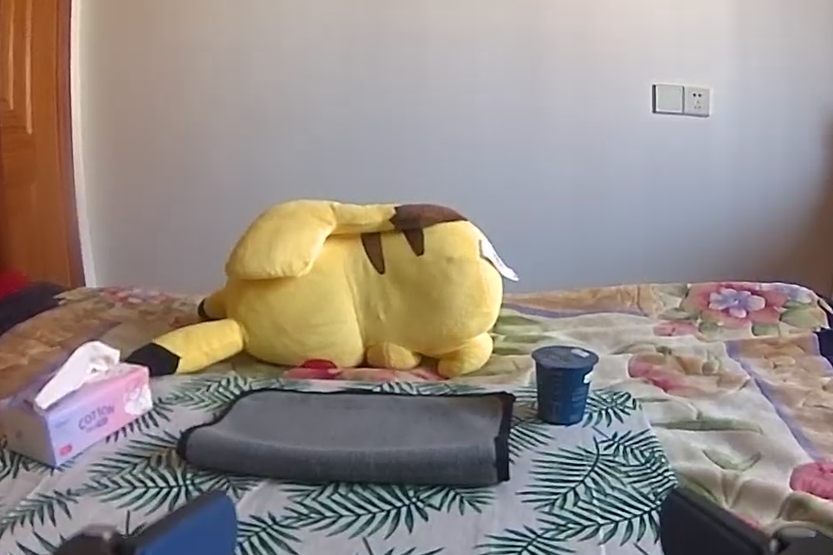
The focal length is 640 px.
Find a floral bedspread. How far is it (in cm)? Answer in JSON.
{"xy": [752, 417], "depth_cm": 67.3}
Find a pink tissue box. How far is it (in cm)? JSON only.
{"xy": [55, 433], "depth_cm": 51.0}
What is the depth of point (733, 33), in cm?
156.1
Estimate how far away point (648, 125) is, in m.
1.68
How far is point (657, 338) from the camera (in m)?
0.94
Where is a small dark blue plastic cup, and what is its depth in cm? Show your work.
Position in the image: (560, 366)
Opposite edges: (565, 345), (565, 424)
Apparent size = 424 - 345 = 79 px
True size ≈ 8.0 cm
Depth = focal length · true size / apparent size = 640 · 8.0 / 79 = 64.8 cm
